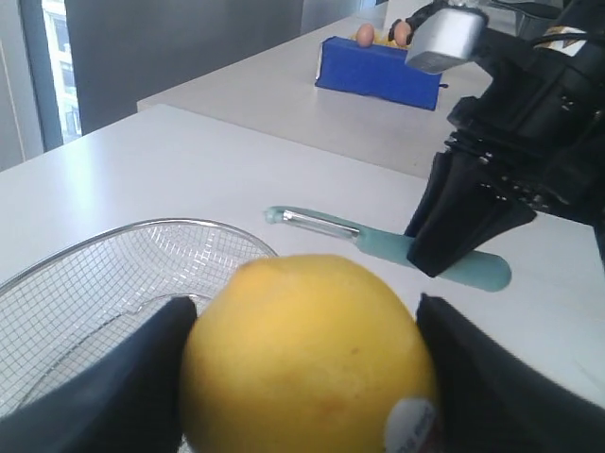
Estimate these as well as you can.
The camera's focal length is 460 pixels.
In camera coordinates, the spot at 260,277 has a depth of 0.101 metres.
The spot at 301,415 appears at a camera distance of 0.082 metres.
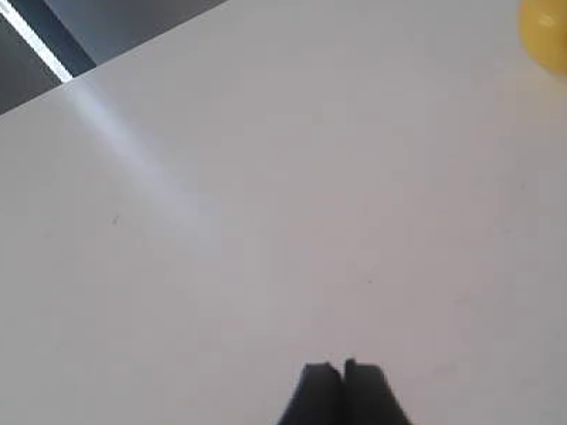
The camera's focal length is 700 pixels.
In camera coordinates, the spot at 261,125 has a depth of 0.499 metres.
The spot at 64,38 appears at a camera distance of 1.061 metres.
